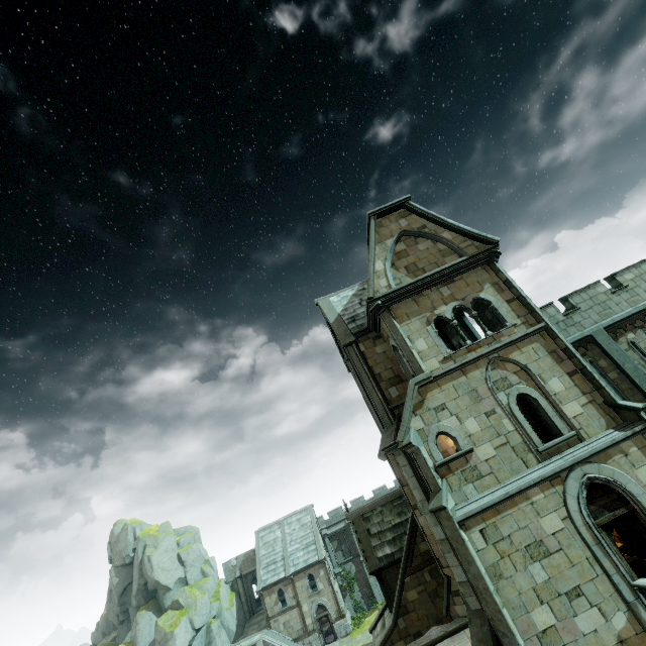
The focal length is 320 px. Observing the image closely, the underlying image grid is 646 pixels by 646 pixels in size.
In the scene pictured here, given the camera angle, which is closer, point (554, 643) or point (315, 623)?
point (554, 643)

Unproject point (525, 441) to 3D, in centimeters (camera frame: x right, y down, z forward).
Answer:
(730, 428, 1166)

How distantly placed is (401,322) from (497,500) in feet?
24.0

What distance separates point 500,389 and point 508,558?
18.2ft

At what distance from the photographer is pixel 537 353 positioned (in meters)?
13.0

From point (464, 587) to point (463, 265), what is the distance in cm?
1273

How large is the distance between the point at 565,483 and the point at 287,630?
136ft

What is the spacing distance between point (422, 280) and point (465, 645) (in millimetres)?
14848

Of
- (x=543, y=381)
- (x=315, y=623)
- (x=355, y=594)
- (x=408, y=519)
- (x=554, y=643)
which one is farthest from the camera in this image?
(x=355, y=594)

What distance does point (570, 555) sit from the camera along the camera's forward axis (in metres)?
9.94

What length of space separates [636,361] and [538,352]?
231 inches

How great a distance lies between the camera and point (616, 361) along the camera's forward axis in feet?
47.9

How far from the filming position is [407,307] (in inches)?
578

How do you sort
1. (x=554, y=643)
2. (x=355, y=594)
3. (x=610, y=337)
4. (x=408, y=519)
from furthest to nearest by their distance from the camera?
(x=355, y=594) → (x=408, y=519) → (x=610, y=337) → (x=554, y=643)

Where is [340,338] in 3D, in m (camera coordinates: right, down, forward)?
(0.92, 0.82, 16.84)

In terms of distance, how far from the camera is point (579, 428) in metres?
11.6

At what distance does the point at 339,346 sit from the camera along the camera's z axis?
20266mm

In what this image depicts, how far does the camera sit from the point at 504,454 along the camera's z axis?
11562 mm

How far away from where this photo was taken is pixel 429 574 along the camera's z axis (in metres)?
18.2

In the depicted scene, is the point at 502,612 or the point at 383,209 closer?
the point at 502,612

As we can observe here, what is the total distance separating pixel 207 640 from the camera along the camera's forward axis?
37.0 m

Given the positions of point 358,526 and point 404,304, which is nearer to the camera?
point 404,304

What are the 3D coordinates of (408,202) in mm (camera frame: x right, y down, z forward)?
(4357, -6162, 16500)
